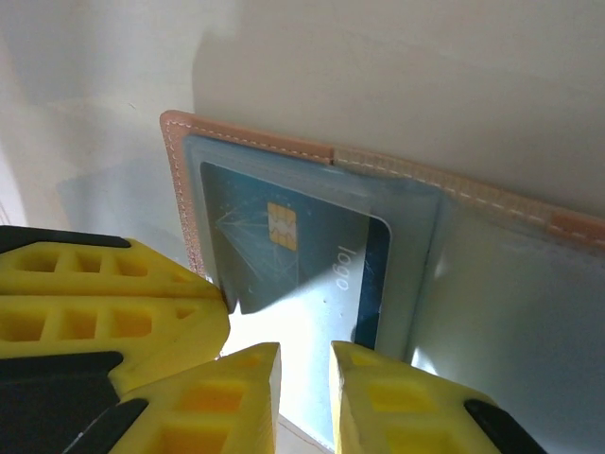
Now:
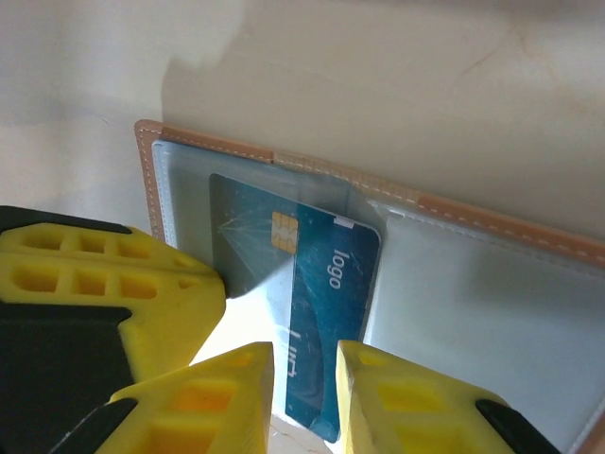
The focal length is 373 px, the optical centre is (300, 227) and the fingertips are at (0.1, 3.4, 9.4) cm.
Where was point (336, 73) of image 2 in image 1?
[450, 42]
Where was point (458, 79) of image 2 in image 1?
out of view
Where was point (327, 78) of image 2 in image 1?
[435, 49]
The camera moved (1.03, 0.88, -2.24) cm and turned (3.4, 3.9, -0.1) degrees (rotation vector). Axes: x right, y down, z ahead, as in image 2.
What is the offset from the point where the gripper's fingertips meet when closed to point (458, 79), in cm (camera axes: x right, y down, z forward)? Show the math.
Match in image 1: out of view, so can't triangulate
Estimated depth: about 7.5 cm
Right of the camera = (x - centre x) * depth / focal length = (458 - 300) * 7.5 / 373 = 3.2 cm
Down from the camera = (y - centre y) * depth / focal length = (79 - 227) * 7.5 / 373 = -3.0 cm
From the fingertips = (right, down, depth) - fingertips = (3.2, -3.0, 7.5) - (0.1, 3.4, 9.4) = (3.1, -6.4, -1.9) cm
If I closed now, would that point be between the fingertips? no
